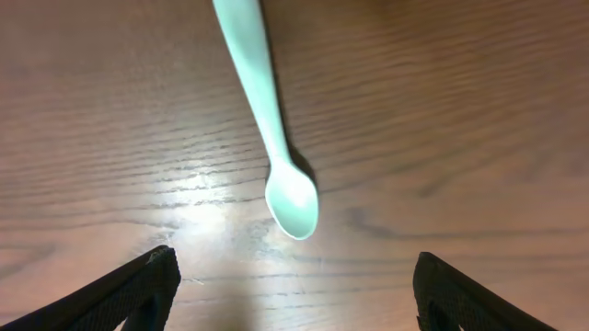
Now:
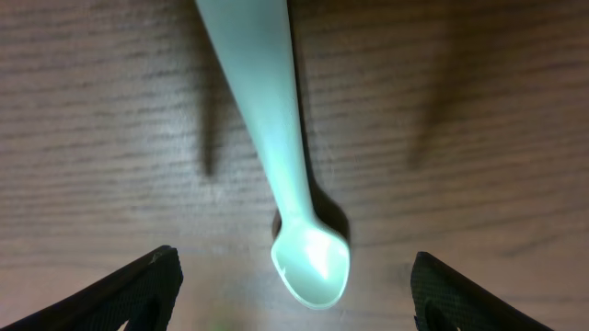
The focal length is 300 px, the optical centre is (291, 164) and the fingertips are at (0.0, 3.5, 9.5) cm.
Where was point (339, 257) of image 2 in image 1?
[310, 192]
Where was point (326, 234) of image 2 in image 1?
[298, 175]
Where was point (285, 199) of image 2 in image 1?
[271, 144]
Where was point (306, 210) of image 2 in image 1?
[285, 153]
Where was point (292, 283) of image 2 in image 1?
[280, 220]
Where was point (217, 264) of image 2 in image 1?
[223, 214]
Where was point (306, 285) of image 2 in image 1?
[290, 221]
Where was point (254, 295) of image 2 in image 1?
[252, 245]
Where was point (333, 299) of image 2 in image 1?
[309, 231]
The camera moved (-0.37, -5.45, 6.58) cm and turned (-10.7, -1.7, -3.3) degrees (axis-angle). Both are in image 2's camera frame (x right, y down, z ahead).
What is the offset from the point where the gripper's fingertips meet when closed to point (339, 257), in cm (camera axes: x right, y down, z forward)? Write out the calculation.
Same point in image 1: (310, 192)
Lens distortion: small
Corrected for the turn = (310, 192) rotated by (10.7, 1.7, 3.3) degrees = (319, 137)
Parallax in y = 137 - 257 = -120 px
Pixels from centre = 137 - 164 = -27 px
Depth = (focal length * move down - pixels from centre * move ahead) / parallax = (300 * (-5.45) - (-27) * 6.58) / (-120) = (-1635 - (-177.66)) / (-120) = -1457.34 / (-120) = 12.1 cm
Right of the camera = (x - centre x) * depth / focal length = (339 - 291) * 12.1 / 300 = 1.9 cm
Down from the camera = (y - centre y) * depth / focal length = (257 - 164) * 12.1 / 300 = 3.8 cm
Offset = (right, down, depth) - fingertips = (1.9, 3.8, 12.1) - (0.0, 3.5, 9.5) = (1.9, 0.3, 2.6) cm
Between the fingers? no
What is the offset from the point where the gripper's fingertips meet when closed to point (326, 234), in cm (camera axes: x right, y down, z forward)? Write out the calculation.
Same point in image 1: (298, 175)
Lens distortion: small
Corrected for the turn = (298, 175) rotated by (10.7, 1.7, 3.3) degrees = (308, 119)
Parallax in y = 119 - 234 = -115 px
Pixels from centre = 119 - 164 = -45 px
Depth = (focal length * move down - pixels from centre * move ahead) / parallax = (300 * (-5.45) - (-45) * 6.58) / (-115) = (-1635 - (-296.1)) / (-115) = -1338.9 / (-115) = 11.6 cm
Right of the camera = (x - centre x) * depth / focal length = (326 - 291) * 11.6 / 300 = 1.4 cm
Down from the camera = (y - centre y) * depth / focal length = (234 - 164) * 11.6 / 300 = 2.7 cm
Offset = (right, down, depth) - fingertips = (1.4, 2.7, 11.6) - (0.0, 3.5, 9.5) = (1.4, -0.8, 2.1) cm
Between the fingers? no
